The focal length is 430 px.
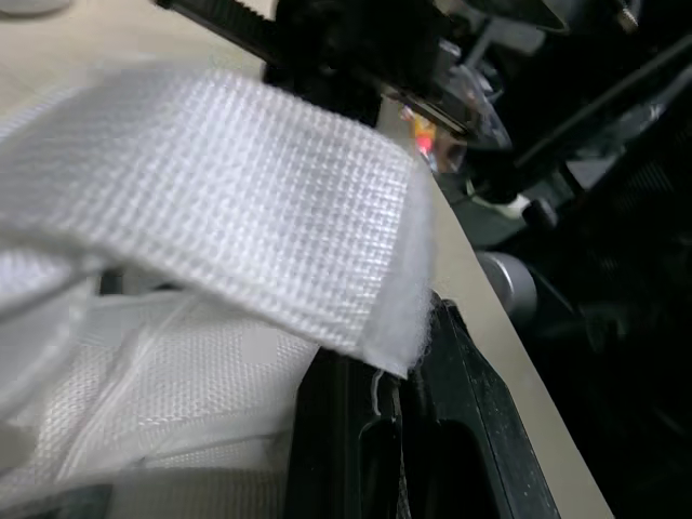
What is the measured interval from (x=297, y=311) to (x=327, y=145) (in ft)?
0.08

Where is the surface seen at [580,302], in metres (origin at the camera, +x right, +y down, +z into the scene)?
(0.207, 0.036, 0.374)

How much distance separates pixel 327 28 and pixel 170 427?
116mm

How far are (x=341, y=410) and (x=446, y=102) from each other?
11.7 cm

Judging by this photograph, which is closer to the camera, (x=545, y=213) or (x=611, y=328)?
(x=611, y=328)

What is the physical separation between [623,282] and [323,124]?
0.40m

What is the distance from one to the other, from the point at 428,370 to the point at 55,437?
0.269 ft

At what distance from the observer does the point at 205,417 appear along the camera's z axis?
0.10m

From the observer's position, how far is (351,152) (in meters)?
0.06

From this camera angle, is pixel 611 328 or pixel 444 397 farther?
pixel 611 328

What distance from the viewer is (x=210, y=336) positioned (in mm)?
115

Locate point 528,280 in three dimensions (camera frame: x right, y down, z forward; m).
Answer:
(0.164, 0.017, 0.382)

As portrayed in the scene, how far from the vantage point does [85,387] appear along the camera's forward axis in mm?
97

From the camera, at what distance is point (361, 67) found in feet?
0.39

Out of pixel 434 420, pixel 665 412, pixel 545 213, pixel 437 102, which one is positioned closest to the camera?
pixel 434 420

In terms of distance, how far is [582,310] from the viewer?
1.157ft

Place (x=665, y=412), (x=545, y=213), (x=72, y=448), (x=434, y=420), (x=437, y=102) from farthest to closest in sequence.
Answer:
(x=545, y=213), (x=665, y=412), (x=437, y=102), (x=72, y=448), (x=434, y=420)

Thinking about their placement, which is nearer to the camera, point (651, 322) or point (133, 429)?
point (133, 429)

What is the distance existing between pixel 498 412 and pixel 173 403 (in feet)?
0.25

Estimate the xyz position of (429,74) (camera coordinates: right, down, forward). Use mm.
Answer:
(25, -56, 127)

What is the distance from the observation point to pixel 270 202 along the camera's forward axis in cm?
5.6

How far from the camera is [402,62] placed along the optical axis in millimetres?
121

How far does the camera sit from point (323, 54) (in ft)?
0.41
